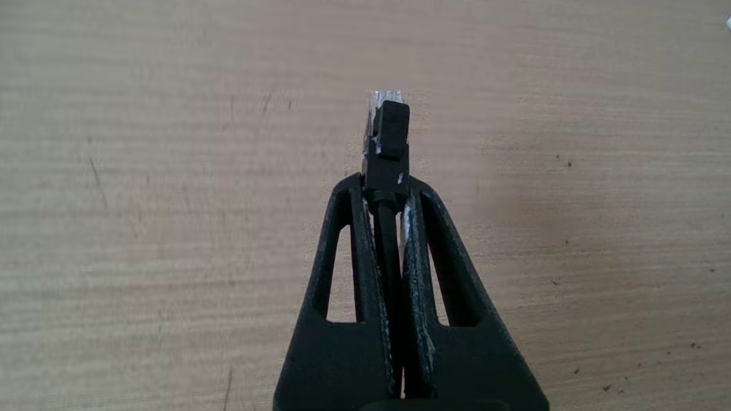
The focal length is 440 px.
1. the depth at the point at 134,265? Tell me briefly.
I'd say 135 millimetres.
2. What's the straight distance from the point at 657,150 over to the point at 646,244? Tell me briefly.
Best guess: 54 millimetres.
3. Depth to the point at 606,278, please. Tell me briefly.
174 millimetres from the camera.
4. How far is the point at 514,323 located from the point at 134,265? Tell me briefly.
Somewhere around 129 millimetres.
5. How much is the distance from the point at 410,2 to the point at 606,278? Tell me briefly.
Best guess: 156 millimetres.
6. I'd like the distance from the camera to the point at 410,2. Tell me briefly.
Close to 222 millimetres.
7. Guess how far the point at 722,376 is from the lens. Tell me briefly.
Estimated at 166 millimetres.
